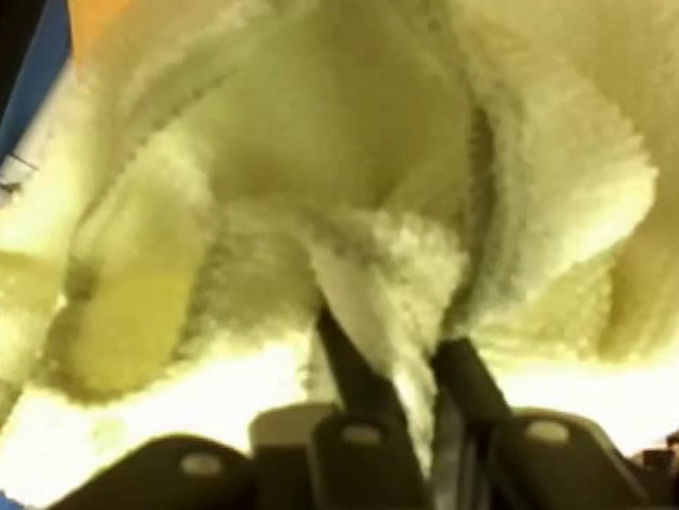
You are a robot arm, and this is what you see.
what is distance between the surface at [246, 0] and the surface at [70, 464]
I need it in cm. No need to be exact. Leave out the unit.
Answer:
8
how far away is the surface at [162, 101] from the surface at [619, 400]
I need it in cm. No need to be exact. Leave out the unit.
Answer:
8
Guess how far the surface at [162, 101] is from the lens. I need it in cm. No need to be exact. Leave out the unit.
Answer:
17
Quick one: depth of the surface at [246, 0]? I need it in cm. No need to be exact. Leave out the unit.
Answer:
16
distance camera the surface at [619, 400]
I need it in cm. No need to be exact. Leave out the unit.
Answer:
16
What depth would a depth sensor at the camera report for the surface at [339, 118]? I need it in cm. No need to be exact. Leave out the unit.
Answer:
17
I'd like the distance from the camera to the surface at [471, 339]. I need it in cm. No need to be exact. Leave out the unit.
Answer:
16
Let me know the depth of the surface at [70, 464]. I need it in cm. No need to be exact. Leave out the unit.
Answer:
18
